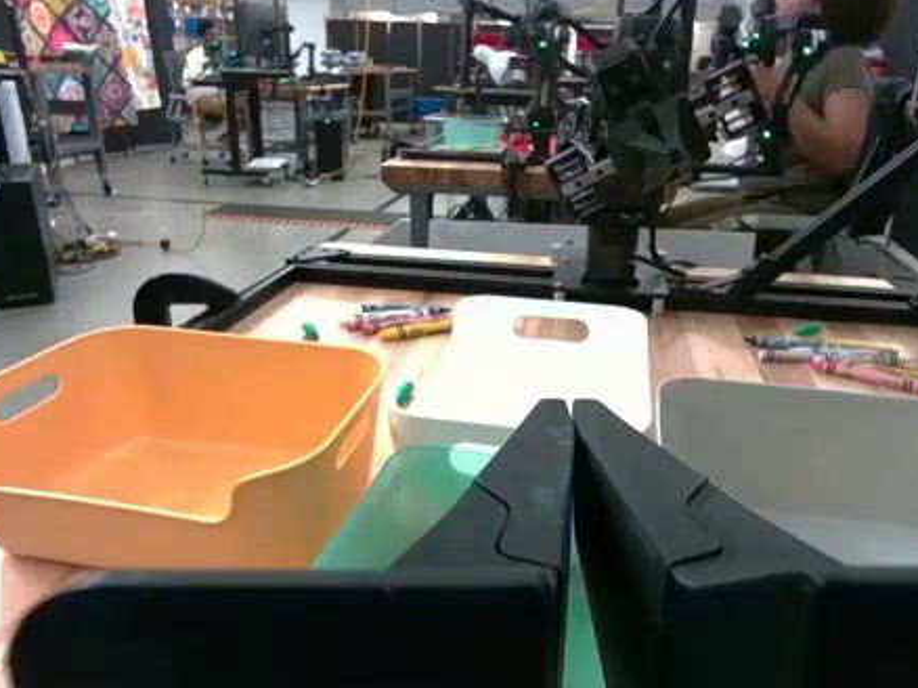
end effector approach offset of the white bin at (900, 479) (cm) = 24.2
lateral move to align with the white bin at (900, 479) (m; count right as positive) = 0.216
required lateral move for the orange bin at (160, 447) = left
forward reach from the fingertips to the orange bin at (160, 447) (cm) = 29.2
